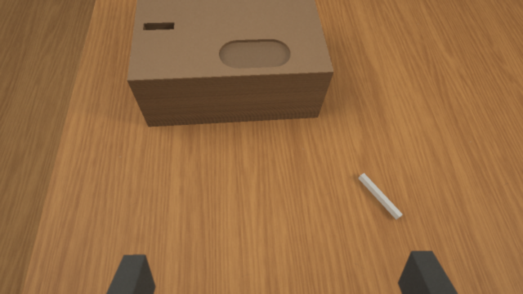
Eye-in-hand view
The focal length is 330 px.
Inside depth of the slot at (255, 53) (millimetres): 3
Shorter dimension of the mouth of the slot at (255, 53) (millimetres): 35
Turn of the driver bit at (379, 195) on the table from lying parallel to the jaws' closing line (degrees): 55
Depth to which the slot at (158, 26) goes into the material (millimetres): 8
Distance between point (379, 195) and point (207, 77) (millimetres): 188
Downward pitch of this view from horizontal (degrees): 61
